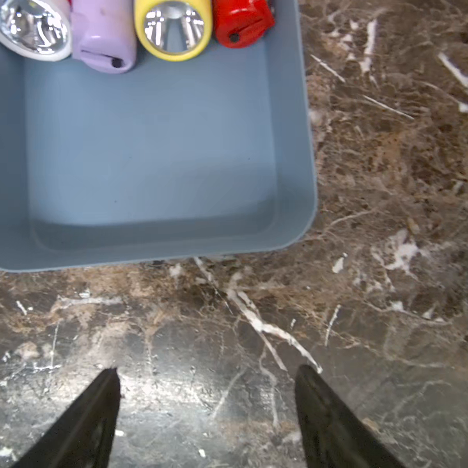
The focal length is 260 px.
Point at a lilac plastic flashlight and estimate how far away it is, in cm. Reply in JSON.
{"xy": [104, 39], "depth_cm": 14.7}
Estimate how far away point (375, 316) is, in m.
0.182
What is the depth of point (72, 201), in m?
0.177
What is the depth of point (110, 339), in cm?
17.5
